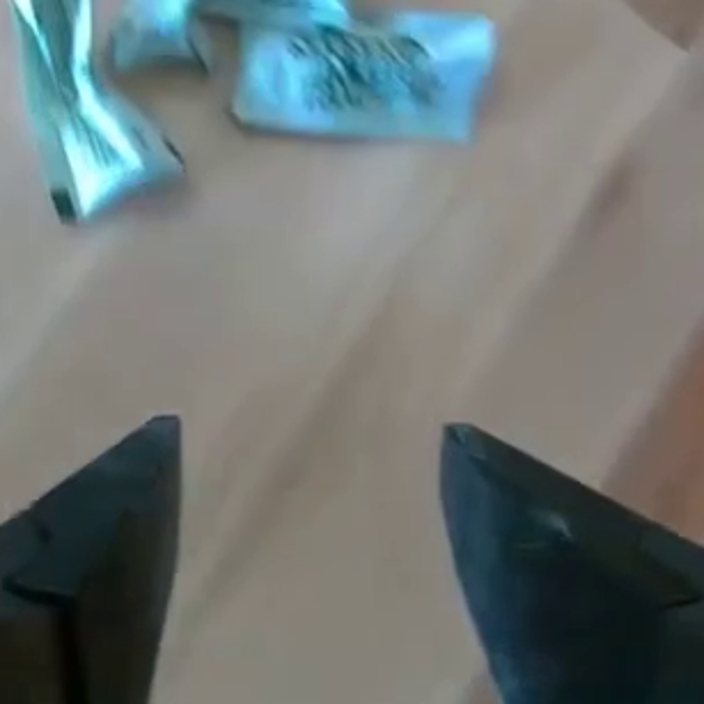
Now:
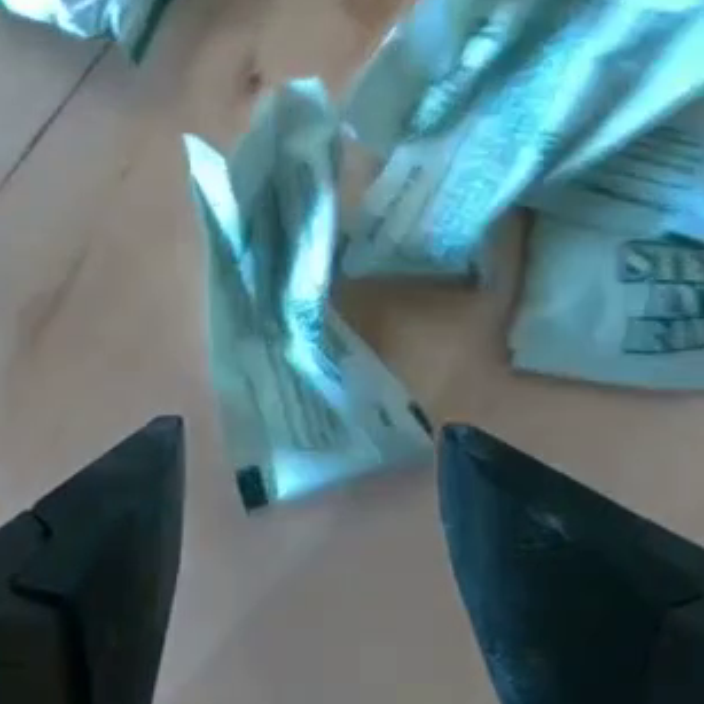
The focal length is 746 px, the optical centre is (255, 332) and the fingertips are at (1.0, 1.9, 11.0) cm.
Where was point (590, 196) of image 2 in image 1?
[265, 5]
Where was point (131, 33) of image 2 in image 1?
out of view
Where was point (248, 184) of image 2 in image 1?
out of view
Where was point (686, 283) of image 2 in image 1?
[335, 55]
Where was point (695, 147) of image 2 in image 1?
out of view
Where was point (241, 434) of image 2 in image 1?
[53, 167]
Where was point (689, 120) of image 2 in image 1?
out of view
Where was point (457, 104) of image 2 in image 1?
out of view
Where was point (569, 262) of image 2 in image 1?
[260, 49]
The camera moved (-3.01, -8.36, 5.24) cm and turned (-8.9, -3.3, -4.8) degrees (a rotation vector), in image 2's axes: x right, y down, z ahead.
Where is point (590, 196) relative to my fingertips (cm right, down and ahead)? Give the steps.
Same point in image 1: (265, 5)
Lens distortion: small
Without the rotation = (265, 5) rotated by (8.9, 3.3, 4.8) degrees = (346, -142)
Disparity in y = -142 − 196 = -338 px
Pixels from centre = -142 − 332 = -474 px
Depth = (focal length × move down − pixels from centre × move ahead) ÷ disparity = (746 × (-8.36) − (-474) × 5.24) ÷ (-338) = (-6236.56 − (-2483.76)) ÷ (-338) = -3752.8 ÷ (-338) = 11.1 cm
Right of the camera = (x − centre x) × depth ÷ focal length = (590 − 255) × 11.1 ÷ 746 = 5.0 cm
Down from the camera = (y − centre y) × depth ÷ focal length = (196 − 332) × 11.1 ÷ 746 = -2.0 cm
Offset = (right, down, depth) − fingertips = (5.0, -2.0, 11.1) − (1.0, 1.9, 11.0) = (4.0, -3.9, 0.1) cm
Between the fingers? no
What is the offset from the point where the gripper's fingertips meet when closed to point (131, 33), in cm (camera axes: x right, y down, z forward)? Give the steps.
Same point in image 1: out of view, so can't triangulate
Estimated depth ≈ 10.1 cm
Right of the camera = (x − centre x) × depth ÷ focal length = (131 − 255) × 10.1 ÷ 746 = -1.7 cm
Down from the camera = (y − centre y) × depth ÷ focal length = (33 − 332) × 10.1 ÷ 746 = -4.0 cm
Offset = (right, down, depth) − fingertips = (-1.7, -4.0, 10.1) − (1.0, 1.9, 11.0) = (-2.7, -5.9, -0.9) cm
Between the fingers? no
